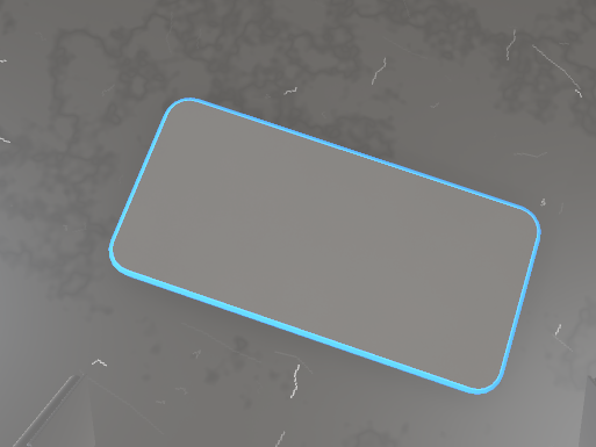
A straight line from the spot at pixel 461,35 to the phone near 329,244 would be 11 cm long.
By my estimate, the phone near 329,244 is 24 cm from the camera.
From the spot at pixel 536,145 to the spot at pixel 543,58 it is 4 cm.
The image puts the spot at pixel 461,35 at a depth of 27 cm.
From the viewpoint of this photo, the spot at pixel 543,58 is 27 cm away.
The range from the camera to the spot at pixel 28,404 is 24 cm.
